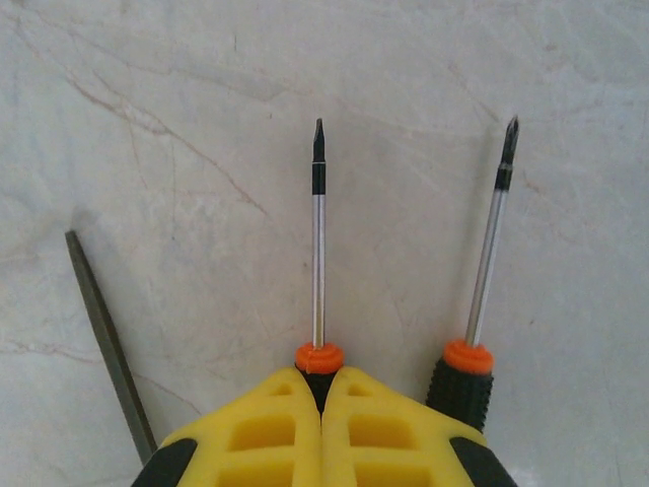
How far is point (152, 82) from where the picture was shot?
0.284 ft

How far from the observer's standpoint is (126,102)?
0.087 m

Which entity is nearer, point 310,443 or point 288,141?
point 310,443

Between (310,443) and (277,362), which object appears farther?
(277,362)

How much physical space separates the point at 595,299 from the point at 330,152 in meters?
0.072

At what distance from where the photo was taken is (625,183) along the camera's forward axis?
3.49 inches

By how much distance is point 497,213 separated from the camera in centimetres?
9.0

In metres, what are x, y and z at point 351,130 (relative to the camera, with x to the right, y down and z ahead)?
(0.007, -0.025, 0.088)

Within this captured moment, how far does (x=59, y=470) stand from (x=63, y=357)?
0.033 m

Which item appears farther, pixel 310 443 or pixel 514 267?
pixel 514 267

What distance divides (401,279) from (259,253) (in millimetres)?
34

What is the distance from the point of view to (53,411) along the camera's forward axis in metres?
0.102

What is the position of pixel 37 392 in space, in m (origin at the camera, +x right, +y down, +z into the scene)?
(-0.072, 0.038, 0.101)

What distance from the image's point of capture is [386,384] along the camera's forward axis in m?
0.099

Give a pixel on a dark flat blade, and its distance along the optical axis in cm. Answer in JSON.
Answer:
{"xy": [106, 340], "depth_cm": 9.5}

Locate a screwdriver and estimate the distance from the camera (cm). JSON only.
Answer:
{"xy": [318, 254], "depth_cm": 9.3}

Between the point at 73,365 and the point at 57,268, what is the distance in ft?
0.083

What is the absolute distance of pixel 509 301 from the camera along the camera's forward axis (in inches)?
3.71

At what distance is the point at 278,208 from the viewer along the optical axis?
91 millimetres
